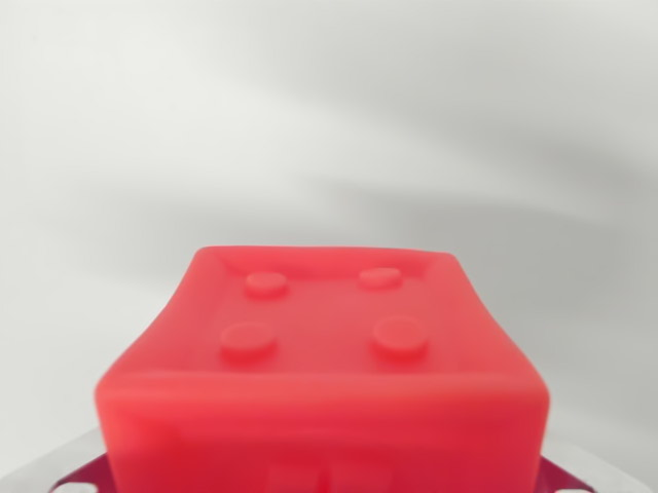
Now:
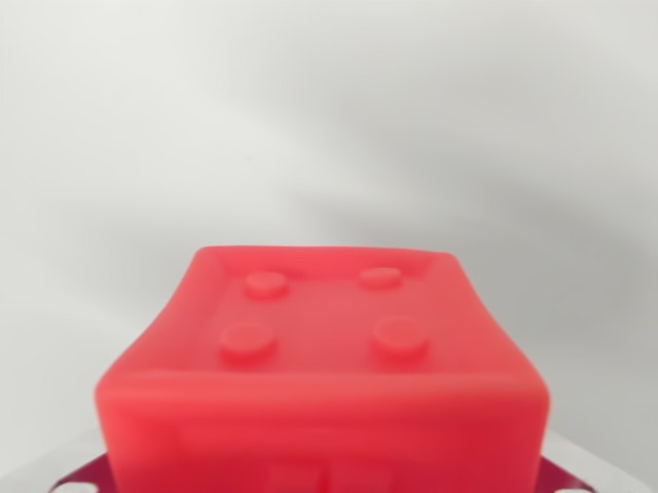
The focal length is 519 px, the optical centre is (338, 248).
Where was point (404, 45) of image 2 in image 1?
[380, 135]
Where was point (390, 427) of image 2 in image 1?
moved
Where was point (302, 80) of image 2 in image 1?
[297, 181]
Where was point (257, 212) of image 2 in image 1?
hidden
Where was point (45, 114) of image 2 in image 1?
[85, 251]
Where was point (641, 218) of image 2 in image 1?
[627, 240]
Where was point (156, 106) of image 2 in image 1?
[177, 226]
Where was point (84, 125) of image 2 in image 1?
[120, 254]
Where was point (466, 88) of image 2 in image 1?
[442, 160]
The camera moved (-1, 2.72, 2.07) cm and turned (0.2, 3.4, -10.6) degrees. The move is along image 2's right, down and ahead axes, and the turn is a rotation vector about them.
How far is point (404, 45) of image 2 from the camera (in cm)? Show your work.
In image 1: (380, 135)
Lens distortion: small
With the camera's turn undone = (380, 135) rotated by (-0.2, -3.4, 10.6) degrees = (369, 144)
Parallax in y = 144 − 45 = 99 px
Pixels from centre = 144 − 248 = -104 px
Depth = (focal length × move down − pixels from centre × move ahead) ÷ parallax = (519 × 2.72 − (-104) × 2.07) ÷ 99 = (1411.68 − (-215.28)) ÷ 99 = 1626.96 ÷ 99 = 16.4 cm
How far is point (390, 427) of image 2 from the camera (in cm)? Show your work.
In image 1: it moved, so can't triangulate
Depth by eye ≈ 6.8 cm
